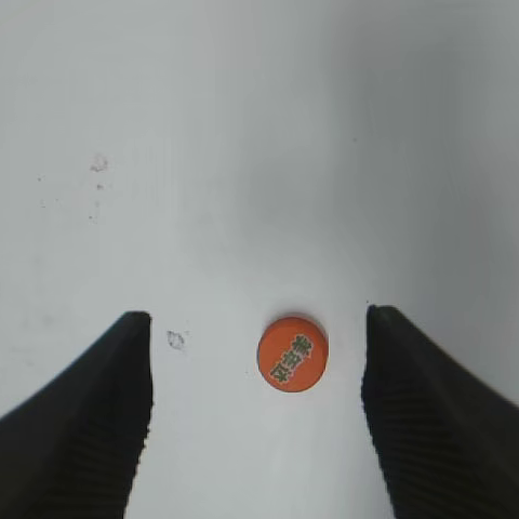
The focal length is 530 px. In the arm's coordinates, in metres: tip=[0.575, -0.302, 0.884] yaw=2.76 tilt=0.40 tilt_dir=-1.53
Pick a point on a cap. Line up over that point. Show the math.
Cap: at (291, 353)
Going straight down, the gripper lands at: (295, 284)
Offset right in the image ~ -0.001 m
Offset up in the image ~ -0.026 m
Image right, in the arm's axes = (cos(yaw), sin(yaw)) = (cos(2.76), sin(2.76)) = (-0.928, 0.372)
Image up, in the arm's axes = (-sin(yaw), cos(yaw)) = (-0.372, -0.928)
Move = offset right * image right + offset up * image up = -0.001 * (-0.928, 0.372) + (-0.026) * (-0.372, -0.928) = (0.011, 0.024) m
New position = tip + move = (0.575, -0.302) + (0.011, 0.024) = (0.586, -0.278) m
Distance to move = sqrt(0.011**2 + 0.024**2) = 0.026 m
Lined up already (within 0.02 m)? 0.026 >= 0.02, so no
